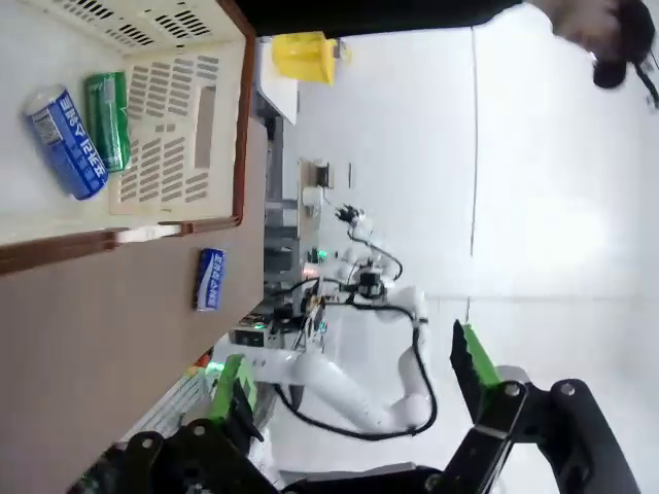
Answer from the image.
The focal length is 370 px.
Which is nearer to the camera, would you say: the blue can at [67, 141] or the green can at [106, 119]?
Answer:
blue can
